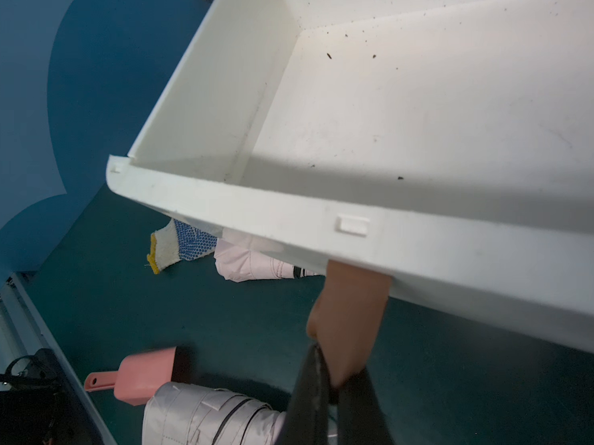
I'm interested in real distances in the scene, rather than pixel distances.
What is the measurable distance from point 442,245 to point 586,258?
0.078 feet

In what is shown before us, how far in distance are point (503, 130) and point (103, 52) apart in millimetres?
694

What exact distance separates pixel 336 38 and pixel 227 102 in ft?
0.291

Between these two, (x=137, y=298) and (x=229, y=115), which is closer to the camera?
(x=229, y=115)

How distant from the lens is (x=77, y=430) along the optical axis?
352mm

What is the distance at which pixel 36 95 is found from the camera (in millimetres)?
504

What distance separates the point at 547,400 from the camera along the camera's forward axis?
19.2 centimetres

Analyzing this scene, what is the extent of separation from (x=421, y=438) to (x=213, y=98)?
28.2 cm

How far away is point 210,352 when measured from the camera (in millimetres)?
329

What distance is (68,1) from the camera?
1.606ft

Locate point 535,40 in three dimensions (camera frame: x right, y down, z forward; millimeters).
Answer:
(120, -85, 121)

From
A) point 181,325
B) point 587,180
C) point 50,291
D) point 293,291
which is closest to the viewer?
point 587,180

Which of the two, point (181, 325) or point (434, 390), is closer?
point (434, 390)

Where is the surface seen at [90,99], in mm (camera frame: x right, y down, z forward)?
(-405, -228, 557)

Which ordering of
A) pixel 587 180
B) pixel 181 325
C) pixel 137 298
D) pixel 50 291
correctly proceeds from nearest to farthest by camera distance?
pixel 587 180 → pixel 181 325 → pixel 137 298 → pixel 50 291

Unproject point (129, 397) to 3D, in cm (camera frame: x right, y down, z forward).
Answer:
(-18.4, 18.1, 32.5)

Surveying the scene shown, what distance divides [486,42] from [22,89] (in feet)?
2.233

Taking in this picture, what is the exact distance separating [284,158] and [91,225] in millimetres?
543

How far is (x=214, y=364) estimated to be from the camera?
0.321m

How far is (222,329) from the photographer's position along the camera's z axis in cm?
33.4

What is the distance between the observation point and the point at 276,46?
0.618ft

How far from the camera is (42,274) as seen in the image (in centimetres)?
54.6

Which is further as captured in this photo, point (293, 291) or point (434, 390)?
point (293, 291)
